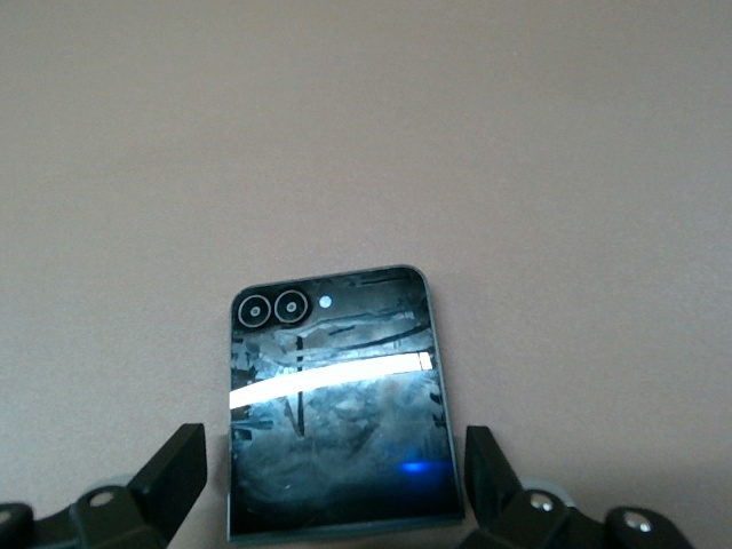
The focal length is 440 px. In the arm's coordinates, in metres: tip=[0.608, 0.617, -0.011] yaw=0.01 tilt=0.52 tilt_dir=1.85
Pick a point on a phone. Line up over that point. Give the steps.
Phone: at (341, 448)
Spot straight below the gripper: (339, 437)
Error right in the picture ≈ 0.006 m
Error up in the picture ≈ -0.005 m
Picture right, in the arm's axes = (cos(yaw), sin(yaw)) = (cos(0.01), sin(0.01)) = (1.000, 0.010)
Picture up, in the arm's axes = (-sin(yaw), cos(yaw)) = (-0.010, 1.000)
Move = error right × picture right + error up × picture up = 0.006 × (1.000, 0.010) + (-0.005) × (-0.010, 1.000) = (0.006, -0.005) m
Goal = tip + move = (0.608, 0.617) + (0.006, -0.005) = (0.614, 0.612) m
Length of the move = √(0.006² + (-0.005)²) = 0.008 m
Lined up before moving (within 0.02 m)? 0.008 < 0.02, so yes
